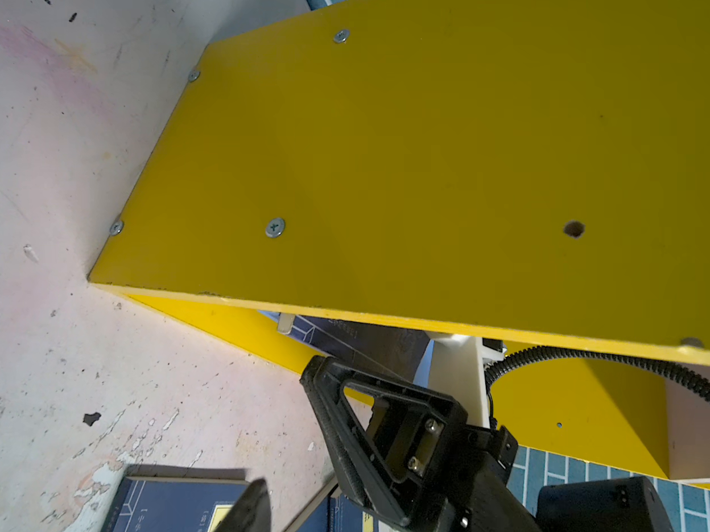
From where this photo was taken, how far away is the spot at (x=217, y=408) (cm)?
34.3 cm
From where this photo was taken, how far away is the spot at (x=523, y=401) (cm)?
55.1 cm
From where this photo was taken, how far away is the spot at (x=291, y=234) (cm)?
18.8 cm
From where this photo was taken, how far away is the spot at (x=677, y=212) (cm)?
11.9 cm
From where this photo was taken, how far away is the spot at (x=433, y=454) (cm)?
18.0 cm
